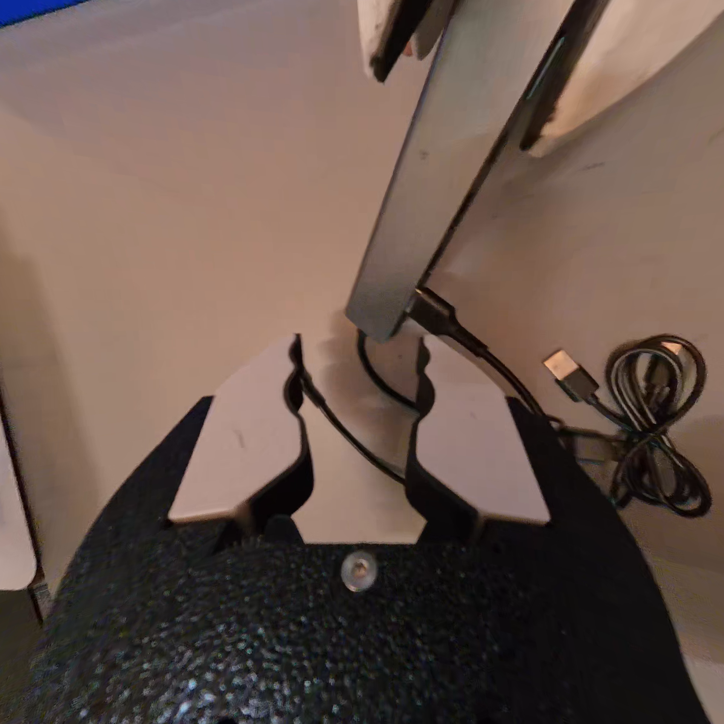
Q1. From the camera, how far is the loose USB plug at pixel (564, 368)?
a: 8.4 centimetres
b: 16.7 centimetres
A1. b

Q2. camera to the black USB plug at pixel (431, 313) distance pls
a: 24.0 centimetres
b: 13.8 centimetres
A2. b

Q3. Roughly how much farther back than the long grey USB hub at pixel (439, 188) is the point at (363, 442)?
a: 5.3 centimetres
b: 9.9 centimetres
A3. b

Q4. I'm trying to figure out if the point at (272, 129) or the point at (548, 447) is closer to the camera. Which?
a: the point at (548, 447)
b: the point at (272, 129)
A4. a

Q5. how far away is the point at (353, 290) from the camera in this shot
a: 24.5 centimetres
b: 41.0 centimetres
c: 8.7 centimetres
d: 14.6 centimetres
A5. d

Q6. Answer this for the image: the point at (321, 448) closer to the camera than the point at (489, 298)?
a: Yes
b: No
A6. b

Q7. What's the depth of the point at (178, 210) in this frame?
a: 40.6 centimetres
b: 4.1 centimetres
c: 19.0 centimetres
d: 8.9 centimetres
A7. c

